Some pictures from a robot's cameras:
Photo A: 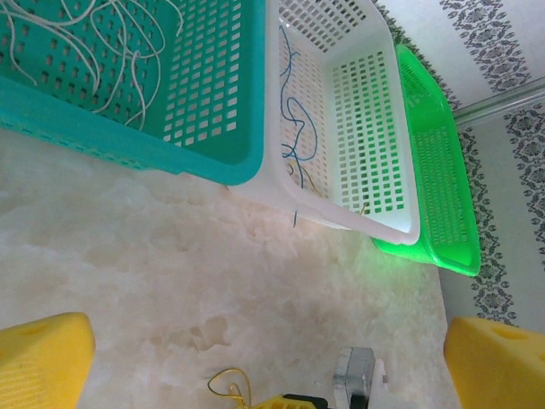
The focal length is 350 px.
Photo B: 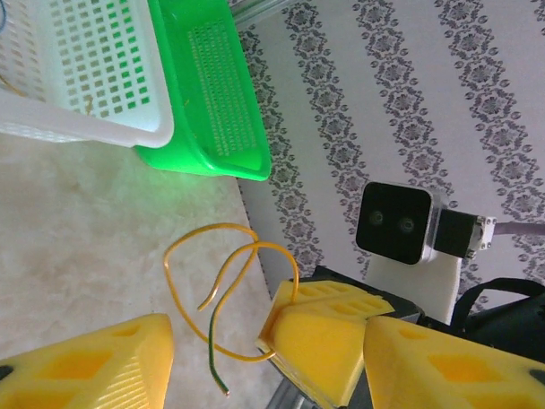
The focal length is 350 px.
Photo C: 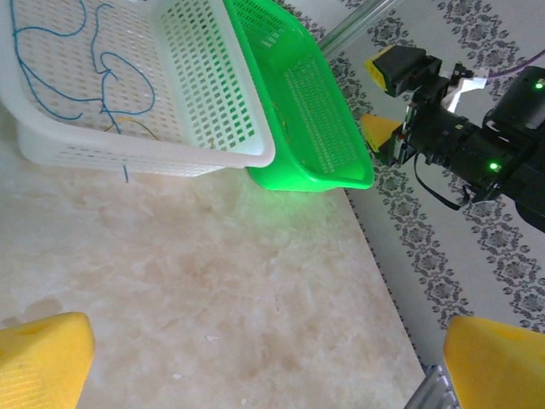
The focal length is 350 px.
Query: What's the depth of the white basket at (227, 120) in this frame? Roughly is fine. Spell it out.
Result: four hundred thirty-three millimetres
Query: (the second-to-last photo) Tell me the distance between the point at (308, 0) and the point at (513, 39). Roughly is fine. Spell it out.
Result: three hundred seventy-nine millimetres
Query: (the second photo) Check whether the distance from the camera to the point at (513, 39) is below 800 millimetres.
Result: yep
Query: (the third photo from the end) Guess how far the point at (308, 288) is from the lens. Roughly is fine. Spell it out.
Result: four hundred sixteen millimetres
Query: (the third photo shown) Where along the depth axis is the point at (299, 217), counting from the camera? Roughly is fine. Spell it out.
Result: five hundred seventy-nine millimetres
